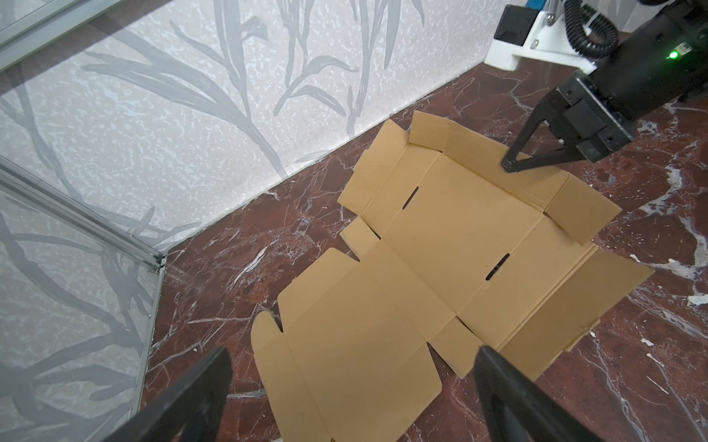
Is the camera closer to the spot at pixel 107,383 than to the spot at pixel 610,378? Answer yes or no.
no
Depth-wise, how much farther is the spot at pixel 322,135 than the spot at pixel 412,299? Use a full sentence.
With the spot at pixel 412,299 set to zero depth, the spot at pixel 322,135 sits at 28.5 centimetres.
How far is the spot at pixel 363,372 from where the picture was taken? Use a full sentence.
The spot at pixel 363,372 appears at a camera distance of 31.6 centimetres.
